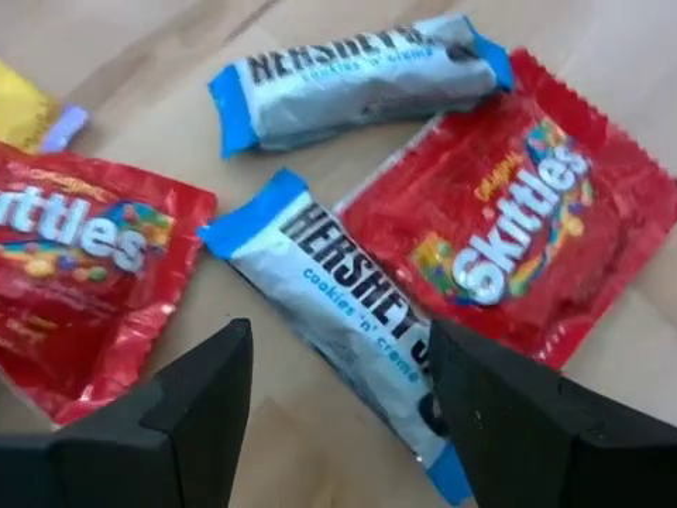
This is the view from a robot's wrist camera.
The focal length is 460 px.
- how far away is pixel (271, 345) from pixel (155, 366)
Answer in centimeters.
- ~3.2 cm
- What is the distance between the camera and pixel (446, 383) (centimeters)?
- ~9.9 cm
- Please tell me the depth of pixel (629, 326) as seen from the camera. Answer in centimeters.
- ~13.4 cm
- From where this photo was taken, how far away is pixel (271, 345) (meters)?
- ~0.123 m
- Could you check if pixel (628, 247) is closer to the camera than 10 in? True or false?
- True
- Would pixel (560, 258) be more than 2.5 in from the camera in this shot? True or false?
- True
